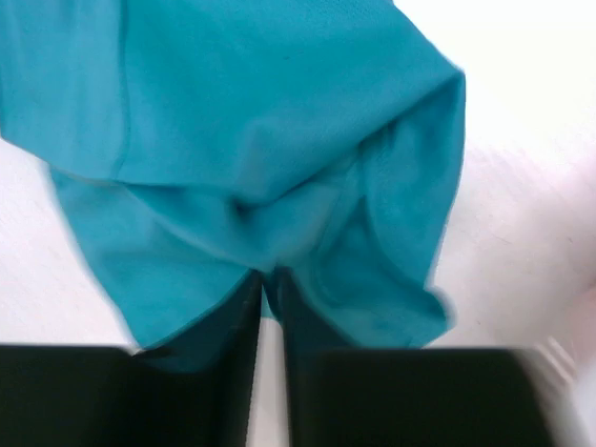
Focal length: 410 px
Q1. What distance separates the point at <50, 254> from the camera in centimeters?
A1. Roughly 27.2 centimeters.

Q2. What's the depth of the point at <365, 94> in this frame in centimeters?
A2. Roughly 20.3 centimeters.

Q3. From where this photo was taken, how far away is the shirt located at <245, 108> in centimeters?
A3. Roughly 21.6 centimeters.

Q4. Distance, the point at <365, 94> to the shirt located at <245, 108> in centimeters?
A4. Roughly 6.2 centimeters.

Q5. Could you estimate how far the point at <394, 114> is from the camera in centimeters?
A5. Roughly 20.4 centimeters.

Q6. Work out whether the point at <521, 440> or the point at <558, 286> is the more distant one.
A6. The point at <558, 286>.

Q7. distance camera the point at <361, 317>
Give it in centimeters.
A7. Roughly 21.6 centimeters.

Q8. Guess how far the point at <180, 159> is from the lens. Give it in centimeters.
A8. Roughly 22.5 centimeters.

